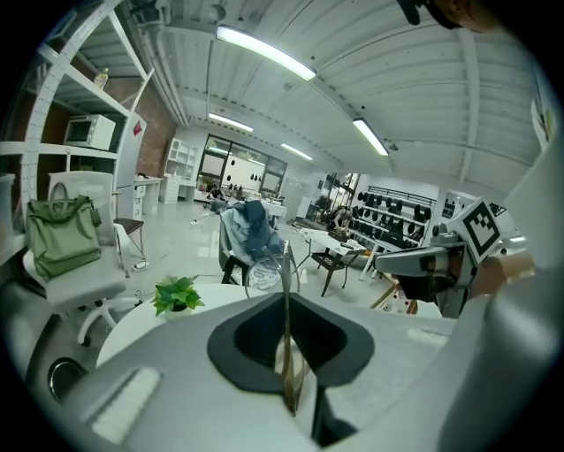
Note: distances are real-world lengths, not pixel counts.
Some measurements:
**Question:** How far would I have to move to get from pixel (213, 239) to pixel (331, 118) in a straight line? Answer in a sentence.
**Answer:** Pixel (213, 239) and pixel (331, 118) are 10.5 ft apart.

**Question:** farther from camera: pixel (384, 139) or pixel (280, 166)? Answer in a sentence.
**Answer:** For pixel (384, 139) versus pixel (280, 166), the deeper object is pixel (280, 166).

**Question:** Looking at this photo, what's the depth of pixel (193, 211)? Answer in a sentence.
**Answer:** The depth of pixel (193, 211) is 10.0 ft.

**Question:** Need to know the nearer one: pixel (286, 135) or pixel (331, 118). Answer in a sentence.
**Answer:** Of pixel (331, 118) and pixel (286, 135), the one nearer the lens is pixel (331, 118).

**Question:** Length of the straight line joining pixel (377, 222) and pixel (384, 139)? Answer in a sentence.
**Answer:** The segment joining pixel (377, 222) and pixel (384, 139) has a length of 6.3 ft.

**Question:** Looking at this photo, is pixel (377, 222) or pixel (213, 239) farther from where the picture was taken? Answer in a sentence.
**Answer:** Between pixel (377, 222) and pixel (213, 239), the one lying at greater depth is pixel (377, 222).

